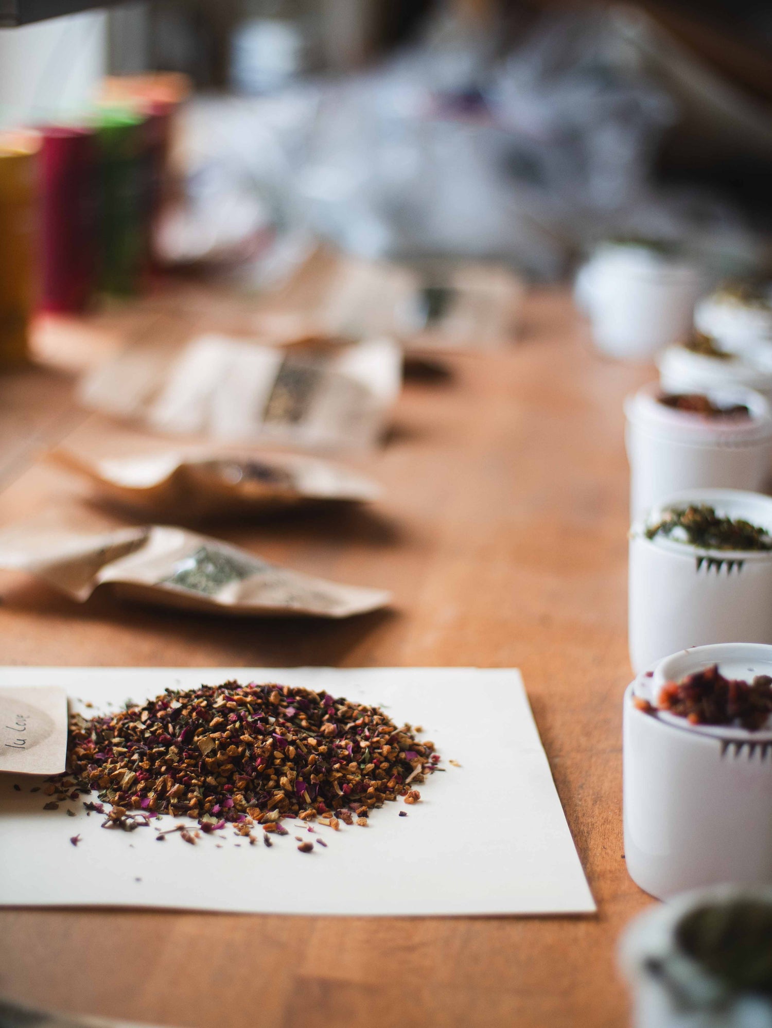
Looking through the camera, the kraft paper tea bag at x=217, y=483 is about 81.0 cm away.
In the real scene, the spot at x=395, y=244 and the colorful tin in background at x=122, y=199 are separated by 21.6 cm, point to point.
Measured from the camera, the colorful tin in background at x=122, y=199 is 114.8 cm away.
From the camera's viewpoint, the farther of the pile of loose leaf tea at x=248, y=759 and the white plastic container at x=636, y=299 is the white plastic container.
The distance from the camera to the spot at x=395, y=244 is 126.2 cm.
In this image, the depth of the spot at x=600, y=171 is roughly 129.9 cm.
